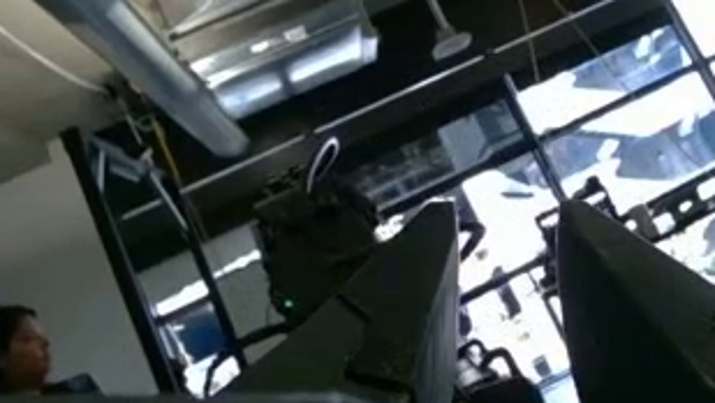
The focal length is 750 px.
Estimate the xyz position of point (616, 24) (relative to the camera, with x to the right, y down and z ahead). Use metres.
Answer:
(1.547, -1.053, 4.283)

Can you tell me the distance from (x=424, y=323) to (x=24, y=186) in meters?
4.077

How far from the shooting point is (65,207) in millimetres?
3787

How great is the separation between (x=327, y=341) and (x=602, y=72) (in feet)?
14.671

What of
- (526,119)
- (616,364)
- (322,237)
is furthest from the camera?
(526,119)

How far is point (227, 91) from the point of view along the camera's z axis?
12.897ft

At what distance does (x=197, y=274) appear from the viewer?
12.284 feet

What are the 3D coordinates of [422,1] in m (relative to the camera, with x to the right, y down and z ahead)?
(0.386, -1.188, 4.380)

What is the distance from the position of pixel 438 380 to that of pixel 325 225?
0.348 m

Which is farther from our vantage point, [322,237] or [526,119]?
[526,119]

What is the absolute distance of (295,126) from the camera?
4321mm

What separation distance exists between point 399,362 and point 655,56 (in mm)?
4588

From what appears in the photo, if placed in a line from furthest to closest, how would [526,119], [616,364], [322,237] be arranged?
[526,119], [322,237], [616,364]

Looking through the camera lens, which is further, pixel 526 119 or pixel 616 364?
pixel 526 119

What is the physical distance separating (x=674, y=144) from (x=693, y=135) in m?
0.124

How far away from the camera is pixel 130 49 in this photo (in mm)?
2804

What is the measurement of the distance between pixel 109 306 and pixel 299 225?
3.397m

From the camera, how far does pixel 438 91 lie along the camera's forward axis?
429.2cm

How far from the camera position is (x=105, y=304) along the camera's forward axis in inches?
142.72

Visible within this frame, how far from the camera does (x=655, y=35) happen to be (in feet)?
13.905

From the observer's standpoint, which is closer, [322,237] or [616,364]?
[616,364]

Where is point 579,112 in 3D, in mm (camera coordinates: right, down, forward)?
(1282, -510, 4212)

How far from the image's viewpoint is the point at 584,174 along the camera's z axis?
4162 mm
